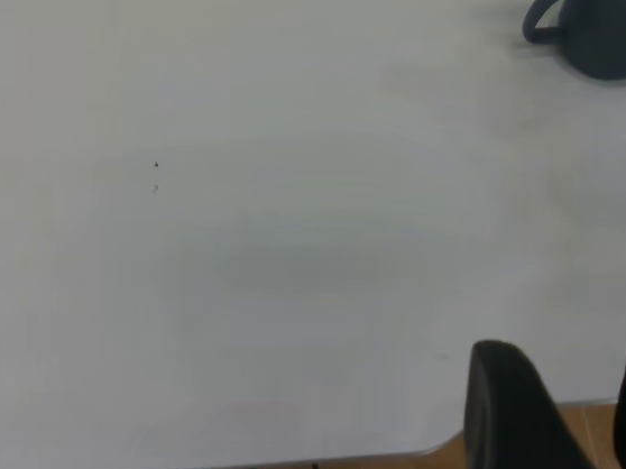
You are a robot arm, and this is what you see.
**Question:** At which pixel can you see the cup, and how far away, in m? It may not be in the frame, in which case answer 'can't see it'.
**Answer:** (616, 34), 0.521 m

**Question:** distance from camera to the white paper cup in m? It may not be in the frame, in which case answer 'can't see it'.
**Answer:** can't see it

